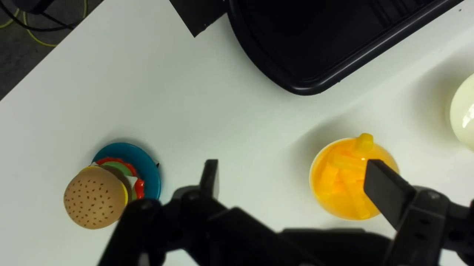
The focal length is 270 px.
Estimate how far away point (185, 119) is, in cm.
31.9
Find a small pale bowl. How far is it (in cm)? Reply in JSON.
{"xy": [313, 171], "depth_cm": 27.0}
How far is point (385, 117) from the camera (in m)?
0.28
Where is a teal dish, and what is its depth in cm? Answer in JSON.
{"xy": [150, 173], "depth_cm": 32.3}
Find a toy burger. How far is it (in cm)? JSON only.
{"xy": [96, 197], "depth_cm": 27.9}
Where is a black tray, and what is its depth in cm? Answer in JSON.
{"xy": [301, 86], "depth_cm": 26.0}
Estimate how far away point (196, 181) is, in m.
0.33
